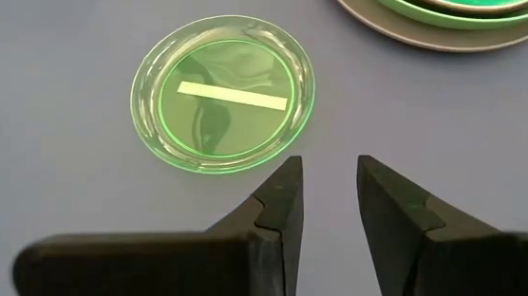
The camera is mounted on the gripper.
Query: Teleop here, how wide is the small translucent green plate @ (221, 93) so I can set the jaws?
Result: Roughly 16.1 centimeters.
Query: Estimate depth: the grey plate @ (428, 36).
Result: About 28.6 centimeters.
Query: From the camera, how far is the small translucent green plate @ (221, 93)?
Result: 27.6 centimeters from the camera.
